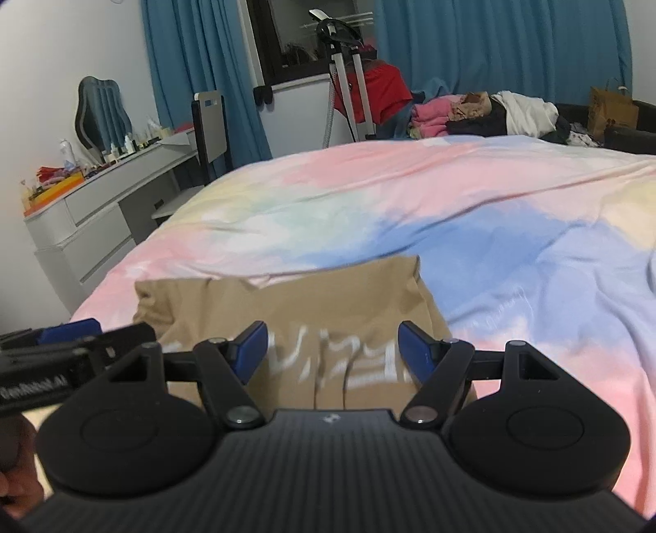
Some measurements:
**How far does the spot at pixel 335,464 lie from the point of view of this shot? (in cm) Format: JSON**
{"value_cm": 4.4}

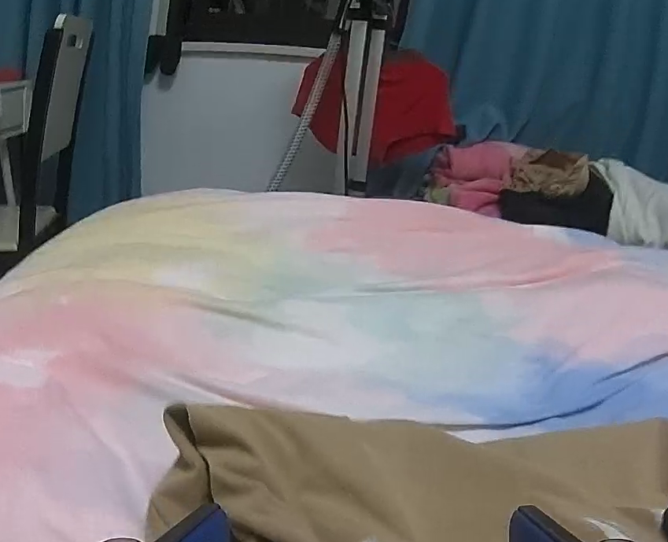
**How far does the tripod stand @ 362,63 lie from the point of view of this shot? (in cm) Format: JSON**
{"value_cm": 121.1}

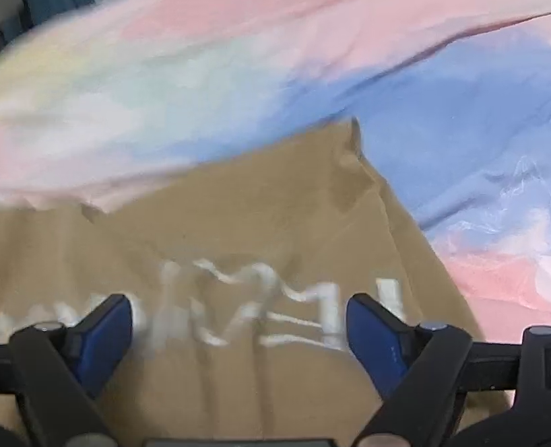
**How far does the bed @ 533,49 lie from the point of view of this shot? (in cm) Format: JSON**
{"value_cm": 35.0}

